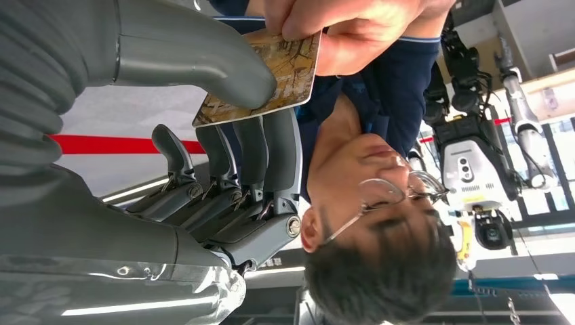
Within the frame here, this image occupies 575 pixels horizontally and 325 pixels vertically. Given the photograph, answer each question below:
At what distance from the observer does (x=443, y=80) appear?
67.68 inches

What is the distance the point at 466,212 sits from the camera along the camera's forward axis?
62.51 inches

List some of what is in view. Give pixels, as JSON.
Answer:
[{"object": "card", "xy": [293, 68]}]

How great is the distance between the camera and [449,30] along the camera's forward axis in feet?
5.63
